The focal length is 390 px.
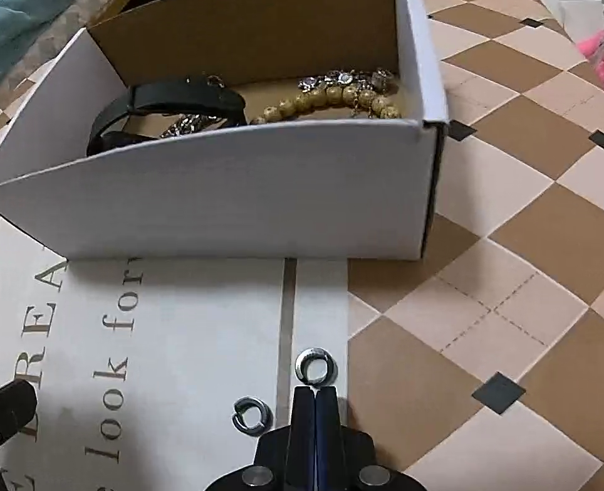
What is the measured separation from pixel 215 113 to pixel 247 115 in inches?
1.56

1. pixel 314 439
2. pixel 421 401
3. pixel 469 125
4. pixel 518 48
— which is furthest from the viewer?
pixel 518 48

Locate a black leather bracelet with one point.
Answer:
[166,108]

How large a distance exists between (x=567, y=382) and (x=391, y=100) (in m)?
0.15

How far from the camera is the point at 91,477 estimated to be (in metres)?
0.12

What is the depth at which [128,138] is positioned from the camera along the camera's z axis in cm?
16.0

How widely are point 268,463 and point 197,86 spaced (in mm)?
153

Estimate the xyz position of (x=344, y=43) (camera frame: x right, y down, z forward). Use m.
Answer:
(0.021, -0.107, 0.182)

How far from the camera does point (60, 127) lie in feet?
0.56

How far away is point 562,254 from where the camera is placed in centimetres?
13.0

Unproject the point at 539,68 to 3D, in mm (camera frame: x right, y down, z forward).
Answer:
(141, -114, 185)

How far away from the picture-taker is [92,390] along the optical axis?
143mm

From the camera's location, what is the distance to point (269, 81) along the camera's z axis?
20.9 centimetres

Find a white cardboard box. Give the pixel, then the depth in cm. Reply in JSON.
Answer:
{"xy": [217, 199], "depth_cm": 11.9}

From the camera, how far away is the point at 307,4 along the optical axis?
0.540 feet

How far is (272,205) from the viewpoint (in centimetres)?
11.9

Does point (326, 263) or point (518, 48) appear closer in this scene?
point (326, 263)

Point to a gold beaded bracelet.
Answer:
(335, 102)

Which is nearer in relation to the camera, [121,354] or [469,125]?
[121,354]

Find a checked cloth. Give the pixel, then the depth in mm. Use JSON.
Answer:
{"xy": [537, 281], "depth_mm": 127}

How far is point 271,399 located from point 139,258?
0.09m
